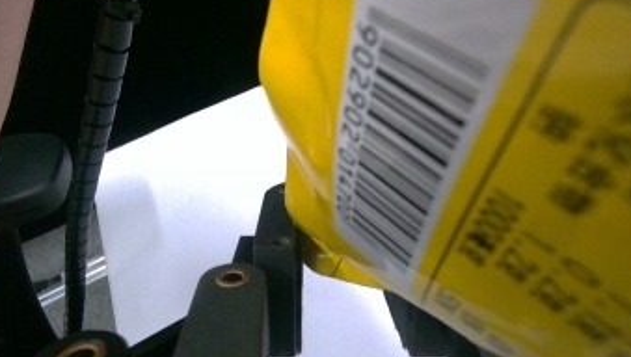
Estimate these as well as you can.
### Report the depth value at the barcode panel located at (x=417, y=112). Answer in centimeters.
Looks like 4.8 cm.

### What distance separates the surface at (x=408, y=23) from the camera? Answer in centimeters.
Depth: 4.4 cm.

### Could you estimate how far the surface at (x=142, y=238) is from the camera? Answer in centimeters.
It's roughly 29.0 cm from the lens.

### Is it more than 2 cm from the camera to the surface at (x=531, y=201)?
yes

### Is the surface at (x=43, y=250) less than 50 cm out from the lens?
no

